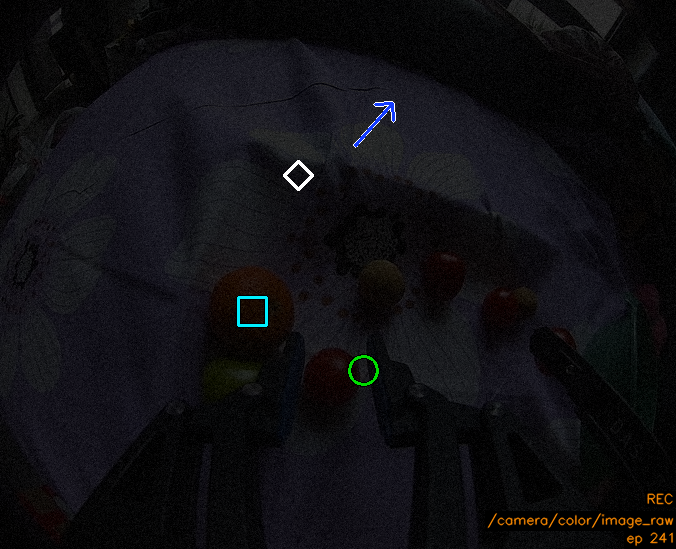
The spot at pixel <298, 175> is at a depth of 142 millimeters.
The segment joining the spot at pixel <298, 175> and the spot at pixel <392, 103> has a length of 174 millimeters.
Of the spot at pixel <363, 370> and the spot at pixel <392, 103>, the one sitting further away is the spot at pixel <392, 103>.
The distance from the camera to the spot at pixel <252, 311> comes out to 101 millimeters.
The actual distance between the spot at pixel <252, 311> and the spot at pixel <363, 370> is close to 69 millimeters.
